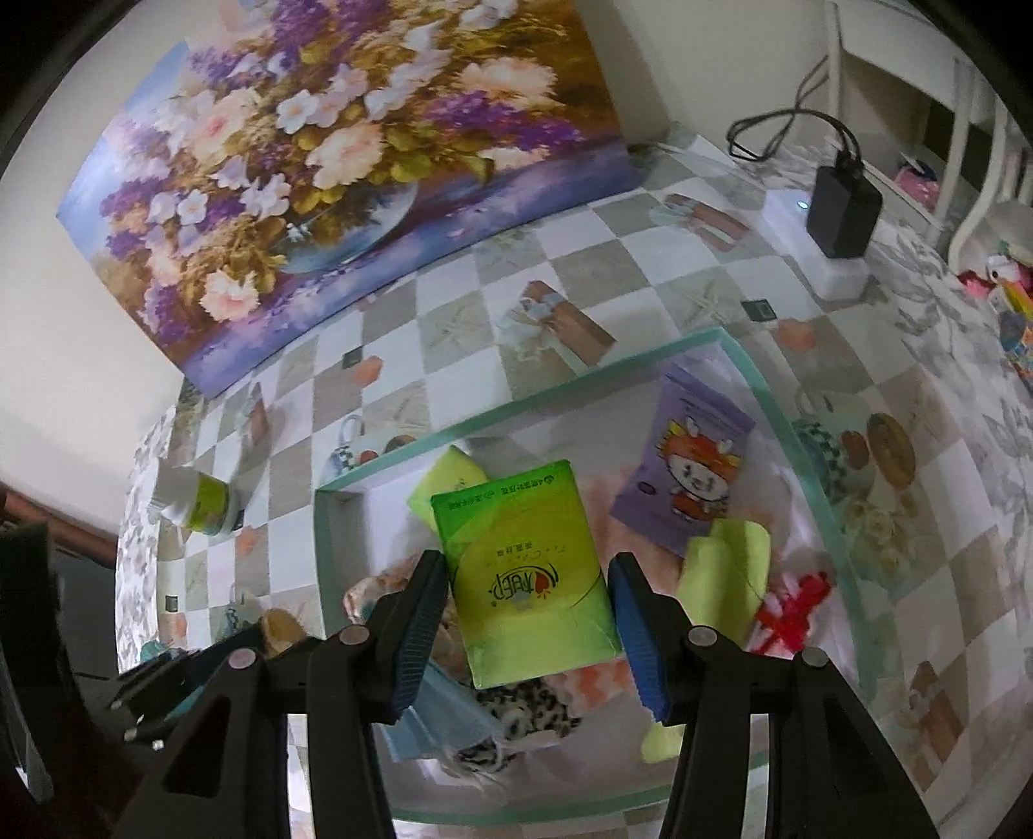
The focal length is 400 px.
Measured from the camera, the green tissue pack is 111 mm away.
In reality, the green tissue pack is 44 mm wide.
